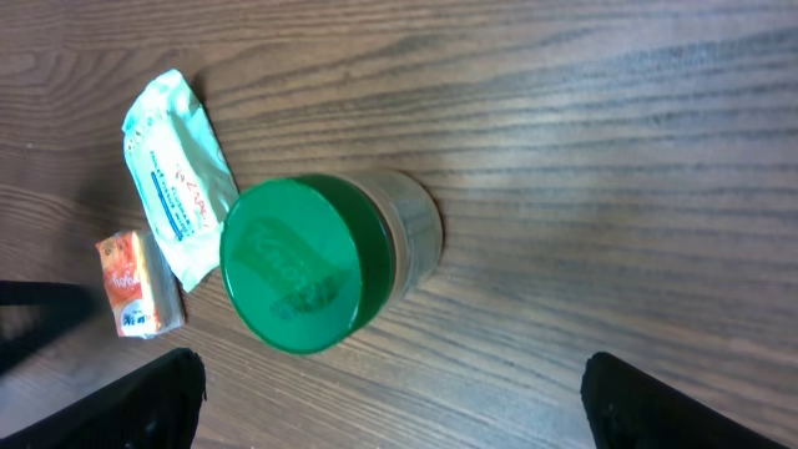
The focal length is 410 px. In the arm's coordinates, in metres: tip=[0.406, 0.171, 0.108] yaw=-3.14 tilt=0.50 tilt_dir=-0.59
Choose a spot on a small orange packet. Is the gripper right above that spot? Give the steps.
Small orange packet: pixel (137, 275)
Going straight down, the gripper lands at: (492, 262)
Offset right in the image ~ -0.242 m
Offset up in the image ~ -0.032 m
Image right, in the arm's axes = (cos(yaw), sin(yaw)) = (cos(-3.14), sin(-3.14)) = (-1.000, -0.002)
Image up, in the arm's axes = (-sin(yaw), cos(yaw)) = (0.002, -1.000)
Move = offset right * image right + offset up * image up = -0.242 * (-1.000, -0.002) + (-0.032) * (0.002, -1.000) = (0.242, 0.032) m
New position = tip + move = (0.406, 0.171) + (0.242, 0.032) = (0.648, 0.203) m
Length of the move = sqrt(0.242**2 + 0.032**2) = 0.244 m
Lined up (within 0.02 m)? 0.244 >= 0.02, so no
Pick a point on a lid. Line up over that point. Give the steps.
Lid: pixel (306, 257)
Going straight down, the gripper lands at: (492, 262)
Offset right in the image ~ -0.048 m
Offset up in the image ~ 0.016 m
Image right, in the arm's axes = (cos(yaw), sin(yaw)) = (cos(-3.14), sin(-3.14)) = (-1.000, -0.002)
Image up, in the arm's axes = (-sin(yaw), cos(yaw)) = (0.002, -1.000)
Move = offset right * image right + offset up * image up = -0.048 * (-1.000, -0.002) + 0.016 * (0.002, -1.000) = (0.048, -0.016) m
New position = tip + move = (0.406, 0.171) + (0.048, -0.016) = (0.454, 0.155) m
Length of the move = sqrt(0.048**2 + (-0.016)**2) = 0.051 m
Lined up before the move (within 0.02 m)? 0.051 >= 0.02, so no
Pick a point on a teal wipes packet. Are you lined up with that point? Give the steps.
Teal wipes packet: pixel (172, 151)
Going straight down, the gripper lands at: (492, 262)
Offset right in the image ~ -0.192 m
Offset up in the image ~ 0.053 m
Image right, in the arm's axes = (cos(yaw), sin(yaw)) = (cos(-3.14), sin(-3.14)) = (-1.000, -0.002)
Image up, in the arm's axes = (-sin(yaw), cos(yaw)) = (0.002, -1.000)
Move = offset right * image right + offset up * image up = -0.192 * (-1.000, -0.002) + 0.053 * (0.002, -1.000) = (0.192, -0.053) m
New position = tip + move = (0.406, 0.171) + (0.192, -0.053) = (0.598, 0.118) m
Length of the move = sqrt(0.192**2 + (-0.053)**2) = 0.199 m
Lined up (within 0.02 m)? 0.199 >= 0.02, so no
